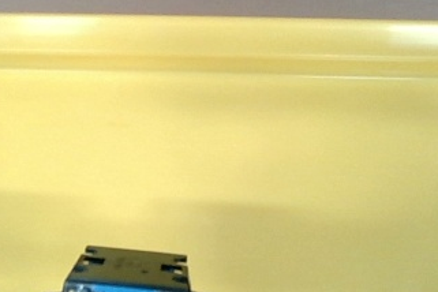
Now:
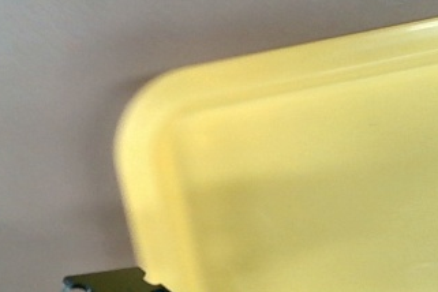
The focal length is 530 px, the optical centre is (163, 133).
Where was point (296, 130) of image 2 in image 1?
[40, 115]
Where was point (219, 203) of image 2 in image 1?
out of view
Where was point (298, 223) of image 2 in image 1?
[32, 215]
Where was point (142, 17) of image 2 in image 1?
out of view
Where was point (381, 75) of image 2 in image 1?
[139, 75]
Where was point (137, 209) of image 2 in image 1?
out of view
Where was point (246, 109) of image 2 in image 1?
out of view
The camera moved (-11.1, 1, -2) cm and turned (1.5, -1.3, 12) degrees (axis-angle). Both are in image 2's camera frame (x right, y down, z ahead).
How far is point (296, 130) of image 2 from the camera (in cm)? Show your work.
Same point in image 1: (40, 115)
Lens distortion: small
With the camera's turn undone = (40, 115) rotated by (-1.5, 1.3, -12) degrees = (53, 153)
Disparity in x = 53 - 296 = -243 px
Pixels from centre = 53 - 163 = -110 px
Depth = (focal length * move right - pixels from centre * move ahead) / disparity = (530 * (-11.1) - (-110) * (-2)) / (-243) = (-5883 - 220) / (-243) = -6103 / (-243) = 25.1 cm
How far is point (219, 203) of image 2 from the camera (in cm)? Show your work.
Same point in image 1: out of view, so can't triangulate
Depth by eye ≈ 25.8 cm
